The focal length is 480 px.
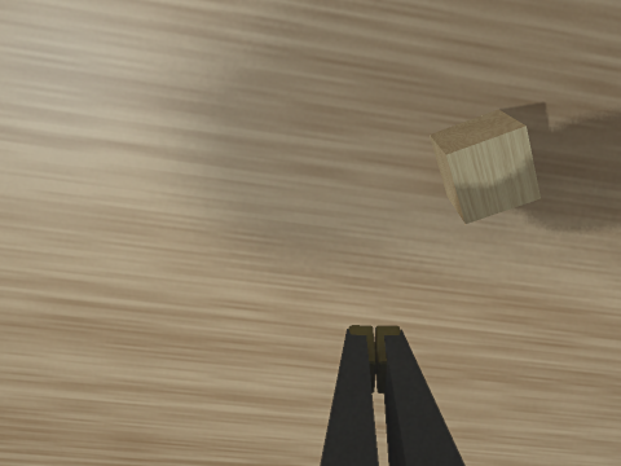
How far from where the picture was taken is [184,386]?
1.043 ft

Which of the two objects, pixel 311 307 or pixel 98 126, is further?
pixel 311 307

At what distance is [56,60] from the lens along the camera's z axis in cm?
23.3

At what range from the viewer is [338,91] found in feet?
0.774

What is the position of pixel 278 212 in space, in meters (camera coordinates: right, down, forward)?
(-0.017, -0.011, 0.264)

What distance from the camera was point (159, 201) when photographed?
0.263m

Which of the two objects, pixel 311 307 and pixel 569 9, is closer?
pixel 569 9

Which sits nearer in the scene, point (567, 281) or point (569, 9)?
point (569, 9)

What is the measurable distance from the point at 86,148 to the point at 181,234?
6.4 cm

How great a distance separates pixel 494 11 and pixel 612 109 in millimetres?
81

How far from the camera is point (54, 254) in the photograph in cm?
27.7

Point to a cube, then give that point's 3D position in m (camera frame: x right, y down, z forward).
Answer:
[485, 165], at (0.079, -0.030, 0.213)

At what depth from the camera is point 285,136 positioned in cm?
24.6

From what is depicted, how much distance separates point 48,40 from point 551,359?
33.3 cm

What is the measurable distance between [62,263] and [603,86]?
30.1 centimetres

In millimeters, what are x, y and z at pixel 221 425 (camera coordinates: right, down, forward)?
(-60, 130, 332)

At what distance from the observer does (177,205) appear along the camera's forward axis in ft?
0.864

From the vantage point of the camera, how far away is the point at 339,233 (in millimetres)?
269
